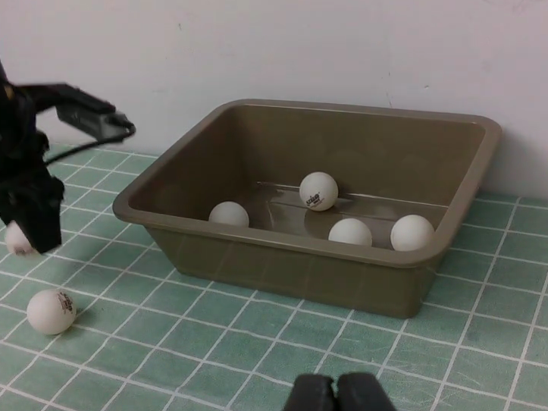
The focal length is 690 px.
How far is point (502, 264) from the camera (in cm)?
62.2
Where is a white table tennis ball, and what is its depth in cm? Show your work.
Position in the image: (319, 186)
Edge pixels: (299, 191), (338, 191)
Span in pixels = 338 − 299 = 39 px
True span ≈ 4.0 cm
Depth = focal length × true span / span in pixels = 690 × 4.0 / 39 = 70.8 cm
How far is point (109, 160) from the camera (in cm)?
89.5
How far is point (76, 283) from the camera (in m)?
0.687
